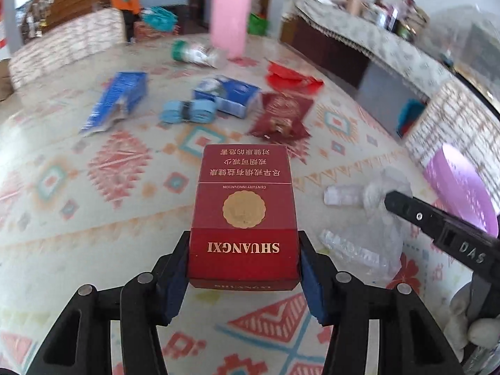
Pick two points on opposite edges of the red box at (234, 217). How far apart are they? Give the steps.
Real span ~ 5.4 cm
Edges: (193, 217), (295, 217)
Span in the image = 295 - 193 = 102 px
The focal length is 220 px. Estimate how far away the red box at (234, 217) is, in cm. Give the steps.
Depth = focal length * real span / span in the image = 220 * 5.4 / 102 = 11.6 cm
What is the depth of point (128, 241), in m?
0.148
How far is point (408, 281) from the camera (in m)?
0.143
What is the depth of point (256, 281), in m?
0.094
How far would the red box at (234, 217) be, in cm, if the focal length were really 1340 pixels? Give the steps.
Depth = focal length * real span / span in the image = 1340 * 5.4 / 102 = 70.9 cm
